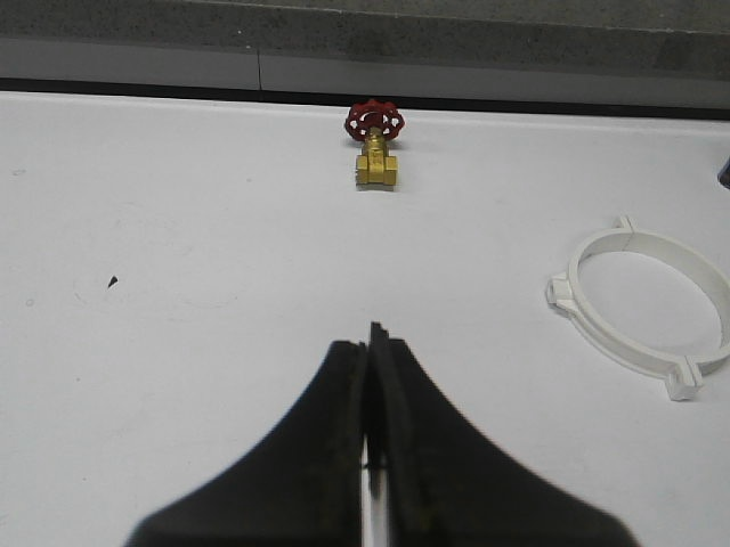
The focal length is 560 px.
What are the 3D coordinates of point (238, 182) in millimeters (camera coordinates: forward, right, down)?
(468, -106, -55)

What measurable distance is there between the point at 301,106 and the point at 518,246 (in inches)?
9.97

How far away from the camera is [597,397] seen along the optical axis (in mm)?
357

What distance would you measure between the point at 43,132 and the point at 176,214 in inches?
6.33

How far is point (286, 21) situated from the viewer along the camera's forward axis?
0.48m

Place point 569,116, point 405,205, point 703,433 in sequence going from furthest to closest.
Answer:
point 569,116, point 405,205, point 703,433

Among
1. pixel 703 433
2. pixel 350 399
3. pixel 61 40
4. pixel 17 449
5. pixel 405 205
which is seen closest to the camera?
pixel 350 399

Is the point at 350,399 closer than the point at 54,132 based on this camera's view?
Yes

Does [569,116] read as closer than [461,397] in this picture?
No

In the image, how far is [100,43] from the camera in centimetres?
50.1

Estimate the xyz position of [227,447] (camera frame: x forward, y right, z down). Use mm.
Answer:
(318, -78, 113)

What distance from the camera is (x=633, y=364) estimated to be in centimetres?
37.1

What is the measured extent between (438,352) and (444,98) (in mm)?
296

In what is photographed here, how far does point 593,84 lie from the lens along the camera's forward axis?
553 millimetres

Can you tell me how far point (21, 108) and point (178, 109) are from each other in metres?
0.14

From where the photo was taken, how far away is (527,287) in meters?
0.41

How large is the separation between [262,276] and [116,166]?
0.565 feet

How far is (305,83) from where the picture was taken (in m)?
0.55

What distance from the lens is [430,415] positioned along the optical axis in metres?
0.09

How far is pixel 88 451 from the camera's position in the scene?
0.31 meters

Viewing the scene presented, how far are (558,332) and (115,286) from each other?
30.7 cm

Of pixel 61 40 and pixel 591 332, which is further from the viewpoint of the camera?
pixel 61 40

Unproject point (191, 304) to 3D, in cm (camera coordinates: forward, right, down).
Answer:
(38.1, -11.9, 3.9)
